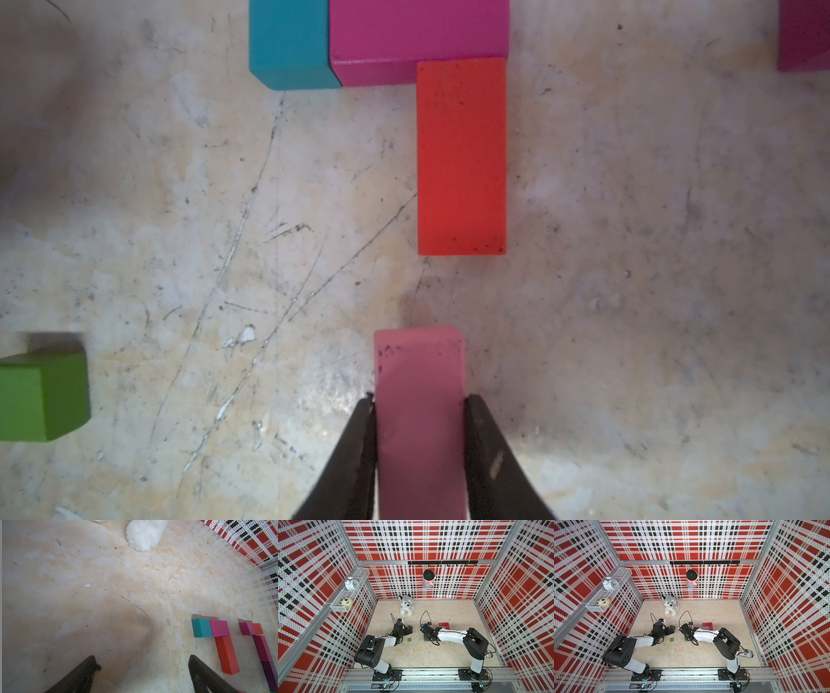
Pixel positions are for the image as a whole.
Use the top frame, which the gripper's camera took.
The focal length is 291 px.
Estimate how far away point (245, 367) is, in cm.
12.1
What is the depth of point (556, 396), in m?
0.111
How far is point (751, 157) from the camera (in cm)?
10.2
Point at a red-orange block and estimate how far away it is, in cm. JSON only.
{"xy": [463, 155], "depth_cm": 9.7}
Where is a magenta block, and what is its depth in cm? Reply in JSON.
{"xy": [418, 30], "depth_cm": 9.7}
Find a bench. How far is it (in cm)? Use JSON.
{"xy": [652, 271], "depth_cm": 10.6}
